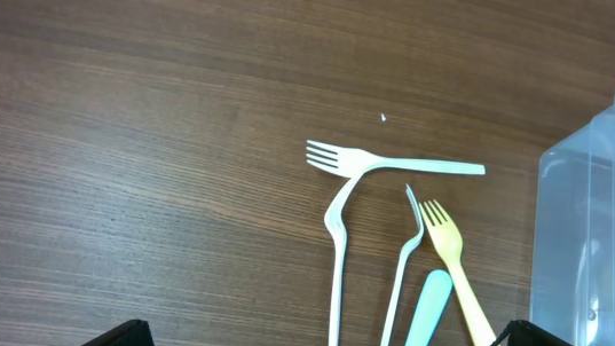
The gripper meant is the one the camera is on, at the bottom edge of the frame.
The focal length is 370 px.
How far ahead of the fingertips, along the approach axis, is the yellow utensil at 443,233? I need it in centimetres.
Along the gripper's pointing direction, the yellow utensil at 443,233 lies ahead of the fingertips by 20.3 cm.
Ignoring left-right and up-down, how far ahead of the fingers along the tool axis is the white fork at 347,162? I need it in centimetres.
Along the tool axis, the white fork at 347,162 sits beyond the tool tip by 23.8 cm.
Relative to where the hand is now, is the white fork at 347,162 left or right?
In the photo, the white fork at 347,162 is found to the right of the gripper.
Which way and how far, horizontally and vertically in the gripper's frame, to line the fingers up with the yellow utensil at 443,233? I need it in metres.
In the end effector's frame, pointing the fingers straight at the yellow utensil at 443,233 calls for a shift of 0.095 m to the right and 0.086 m down.
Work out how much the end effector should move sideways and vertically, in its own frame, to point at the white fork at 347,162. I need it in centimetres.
In gripper coordinates, pointing the fingers straight at the white fork at 347,162 calls for a shift of 1.3 cm to the right and 3.5 cm down.
